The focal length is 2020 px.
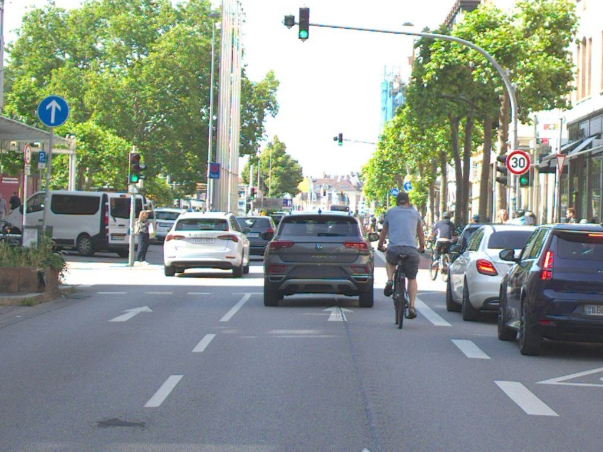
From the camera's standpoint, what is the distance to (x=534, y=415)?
15.7 m

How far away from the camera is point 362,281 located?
3143 centimetres

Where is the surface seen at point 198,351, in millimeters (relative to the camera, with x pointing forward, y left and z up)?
(21716, 1103, -1339)

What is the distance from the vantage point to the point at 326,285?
31.5m

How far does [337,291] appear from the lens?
3185 centimetres

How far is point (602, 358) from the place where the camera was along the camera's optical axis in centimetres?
2255

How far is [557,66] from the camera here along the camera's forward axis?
2187 inches

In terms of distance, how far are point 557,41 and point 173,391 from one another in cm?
3896

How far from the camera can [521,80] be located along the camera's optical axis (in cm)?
5515

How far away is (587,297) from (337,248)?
9933 mm

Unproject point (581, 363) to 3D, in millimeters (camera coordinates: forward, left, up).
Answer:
(21474, -2990, -1462)

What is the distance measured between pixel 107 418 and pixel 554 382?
5324 mm

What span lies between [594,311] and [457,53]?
115 ft

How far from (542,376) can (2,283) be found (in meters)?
15.4

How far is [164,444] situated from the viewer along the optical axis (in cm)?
1323

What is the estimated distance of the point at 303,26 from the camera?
51798 millimetres

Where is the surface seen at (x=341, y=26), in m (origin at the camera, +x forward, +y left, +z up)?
(52.16, -1.04, 5.11)
